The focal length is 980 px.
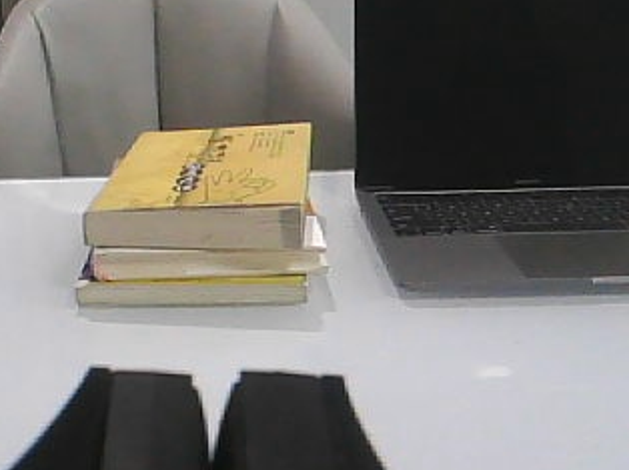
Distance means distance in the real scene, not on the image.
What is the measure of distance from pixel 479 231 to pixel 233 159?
0.633ft

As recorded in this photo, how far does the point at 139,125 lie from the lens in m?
1.19

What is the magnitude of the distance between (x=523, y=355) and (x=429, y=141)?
0.30m

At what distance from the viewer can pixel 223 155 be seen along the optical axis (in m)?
0.75

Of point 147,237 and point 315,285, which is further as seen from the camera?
point 315,285

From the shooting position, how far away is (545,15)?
0.84 m

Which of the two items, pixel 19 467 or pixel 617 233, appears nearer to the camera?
pixel 19 467

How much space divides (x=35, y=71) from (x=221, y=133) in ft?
1.29

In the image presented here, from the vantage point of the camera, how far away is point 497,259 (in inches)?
27.74

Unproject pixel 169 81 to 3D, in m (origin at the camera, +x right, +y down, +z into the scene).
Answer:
(-0.179, -0.191, 1.198)

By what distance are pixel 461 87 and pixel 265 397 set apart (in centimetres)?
75.7

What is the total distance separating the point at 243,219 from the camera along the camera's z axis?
63.1cm

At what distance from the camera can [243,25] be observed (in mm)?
1178

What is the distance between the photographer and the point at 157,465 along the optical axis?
0.10m

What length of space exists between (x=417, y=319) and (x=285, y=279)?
3.48 inches

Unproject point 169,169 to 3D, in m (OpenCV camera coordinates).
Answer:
(-0.107, -0.049, 0.720)

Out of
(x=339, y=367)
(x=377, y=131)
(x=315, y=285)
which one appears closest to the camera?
(x=339, y=367)

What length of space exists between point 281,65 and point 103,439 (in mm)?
1095

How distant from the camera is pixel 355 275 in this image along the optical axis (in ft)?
2.28

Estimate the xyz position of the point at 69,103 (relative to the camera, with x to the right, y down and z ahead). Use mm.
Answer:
(-289, -156, 1136)

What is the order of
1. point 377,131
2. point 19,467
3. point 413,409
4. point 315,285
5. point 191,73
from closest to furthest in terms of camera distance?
point 19,467
point 413,409
point 315,285
point 377,131
point 191,73

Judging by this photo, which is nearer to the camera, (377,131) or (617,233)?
(617,233)

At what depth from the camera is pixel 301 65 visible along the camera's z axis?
3.780ft
